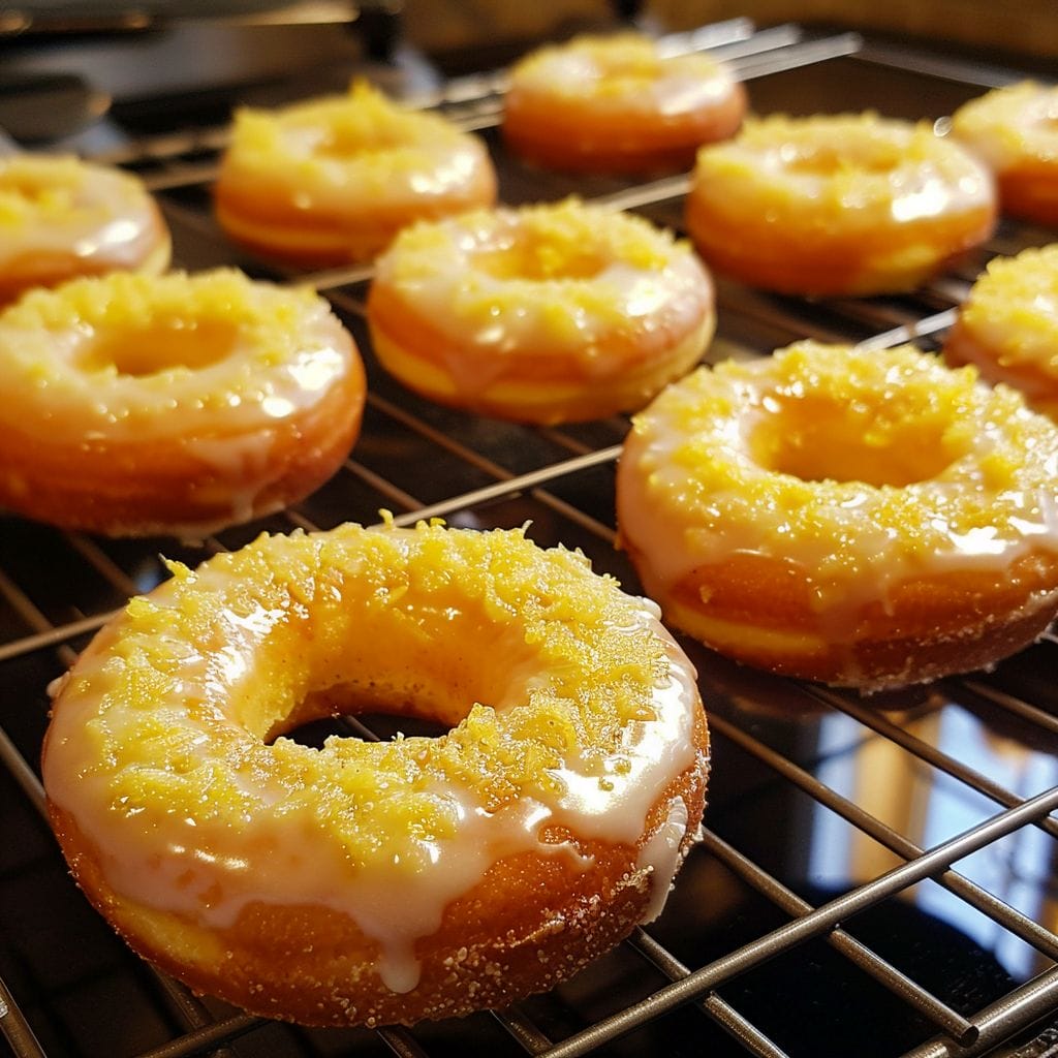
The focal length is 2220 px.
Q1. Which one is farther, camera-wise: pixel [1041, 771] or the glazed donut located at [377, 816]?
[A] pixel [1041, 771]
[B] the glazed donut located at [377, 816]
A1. A

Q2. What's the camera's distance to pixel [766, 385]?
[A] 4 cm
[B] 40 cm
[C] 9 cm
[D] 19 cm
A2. B

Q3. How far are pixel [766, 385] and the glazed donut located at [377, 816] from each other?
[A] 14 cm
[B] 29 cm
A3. A

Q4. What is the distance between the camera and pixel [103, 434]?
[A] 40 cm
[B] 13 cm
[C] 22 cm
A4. A

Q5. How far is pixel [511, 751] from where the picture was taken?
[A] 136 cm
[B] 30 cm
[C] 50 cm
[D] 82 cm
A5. B

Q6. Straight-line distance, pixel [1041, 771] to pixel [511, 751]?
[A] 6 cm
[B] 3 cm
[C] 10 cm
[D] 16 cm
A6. C

